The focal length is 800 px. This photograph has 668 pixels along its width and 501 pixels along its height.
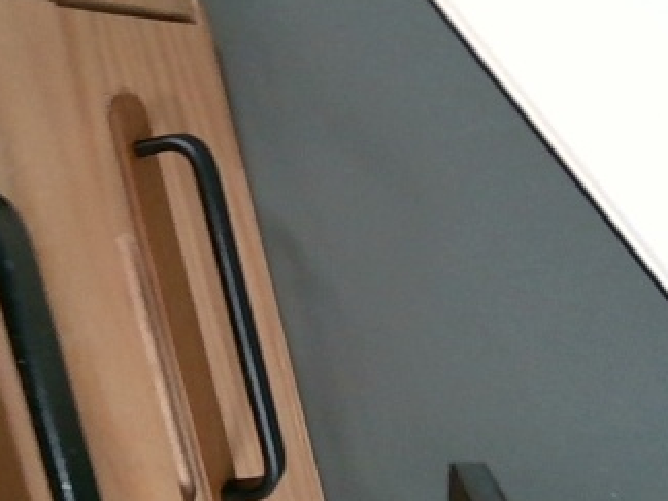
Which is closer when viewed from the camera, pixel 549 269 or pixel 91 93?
pixel 91 93

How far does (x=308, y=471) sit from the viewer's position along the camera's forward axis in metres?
0.484

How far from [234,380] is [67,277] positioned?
15.0 cm

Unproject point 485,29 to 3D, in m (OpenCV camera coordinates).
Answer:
(0.078, -0.116, 0.418)

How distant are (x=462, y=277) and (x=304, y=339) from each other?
10.3 centimetres

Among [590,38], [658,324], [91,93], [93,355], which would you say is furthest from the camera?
[658,324]

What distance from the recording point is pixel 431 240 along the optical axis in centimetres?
45.2

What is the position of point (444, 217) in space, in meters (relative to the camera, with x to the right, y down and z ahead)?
(0.060, -0.019, 0.448)

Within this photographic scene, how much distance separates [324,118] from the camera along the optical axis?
452mm

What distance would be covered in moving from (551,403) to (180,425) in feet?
0.714

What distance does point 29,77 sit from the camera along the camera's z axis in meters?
0.270

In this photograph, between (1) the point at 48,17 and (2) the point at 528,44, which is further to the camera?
(2) the point at 528,44

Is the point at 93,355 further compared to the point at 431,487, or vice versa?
the point at 431,487

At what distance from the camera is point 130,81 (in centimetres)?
35.1

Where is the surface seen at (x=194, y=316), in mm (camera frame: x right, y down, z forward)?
(-65, 30, 366)

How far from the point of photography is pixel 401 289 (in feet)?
1.521

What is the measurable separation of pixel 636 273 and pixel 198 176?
23.8 cm

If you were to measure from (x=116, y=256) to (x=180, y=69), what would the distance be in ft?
0.437

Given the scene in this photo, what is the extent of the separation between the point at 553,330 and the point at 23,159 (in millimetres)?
302

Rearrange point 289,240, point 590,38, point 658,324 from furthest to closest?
point 289,240
point 658,324
point 590,38

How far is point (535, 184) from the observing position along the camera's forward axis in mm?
432

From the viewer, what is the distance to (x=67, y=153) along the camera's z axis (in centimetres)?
28.6

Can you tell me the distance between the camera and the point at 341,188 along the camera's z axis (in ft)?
1.505
